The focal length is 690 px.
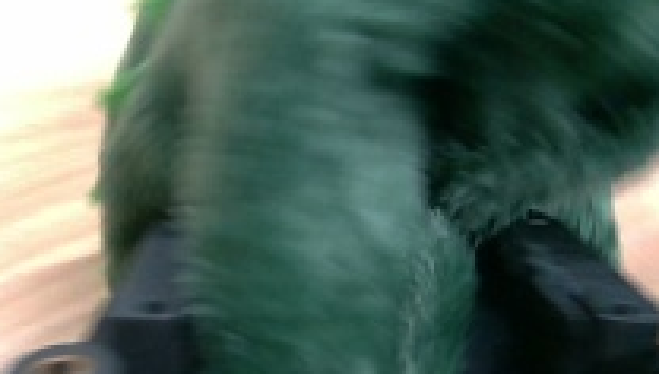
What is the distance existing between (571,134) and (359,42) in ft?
0.10

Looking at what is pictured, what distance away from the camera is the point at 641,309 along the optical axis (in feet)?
0.26

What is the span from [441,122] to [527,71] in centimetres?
1.2

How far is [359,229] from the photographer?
0.08 m

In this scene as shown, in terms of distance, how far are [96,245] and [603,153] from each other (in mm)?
134

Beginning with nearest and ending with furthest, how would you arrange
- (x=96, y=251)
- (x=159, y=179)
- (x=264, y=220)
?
(x=264, y=220)
(x=159, y=179)
(x=96, y=251)

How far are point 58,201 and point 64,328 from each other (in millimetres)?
42

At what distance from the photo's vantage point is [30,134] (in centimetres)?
20.0

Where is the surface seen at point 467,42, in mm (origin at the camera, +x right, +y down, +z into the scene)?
(17, -18, 90)

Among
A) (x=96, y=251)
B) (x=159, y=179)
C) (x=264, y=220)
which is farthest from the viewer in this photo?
(x=96, y=251)

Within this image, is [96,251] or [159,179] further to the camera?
[96,251]

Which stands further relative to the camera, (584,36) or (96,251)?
(96,251)

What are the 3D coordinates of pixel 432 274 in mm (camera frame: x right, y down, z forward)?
(13, 11, 90)

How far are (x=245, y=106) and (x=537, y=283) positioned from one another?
0.139ft

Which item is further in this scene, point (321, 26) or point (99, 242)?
point (99, 242)

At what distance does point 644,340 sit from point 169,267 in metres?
0.06

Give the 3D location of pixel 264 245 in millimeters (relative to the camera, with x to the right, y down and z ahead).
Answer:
(-8, 7, 83)

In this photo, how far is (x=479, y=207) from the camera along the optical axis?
0.317 ft

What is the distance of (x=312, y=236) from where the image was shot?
0.08 meters

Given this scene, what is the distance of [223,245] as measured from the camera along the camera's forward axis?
0.08 meters

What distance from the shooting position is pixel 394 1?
8.8 centimetres

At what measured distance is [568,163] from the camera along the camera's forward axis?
0.10 m

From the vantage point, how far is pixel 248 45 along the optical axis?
8.6 cm
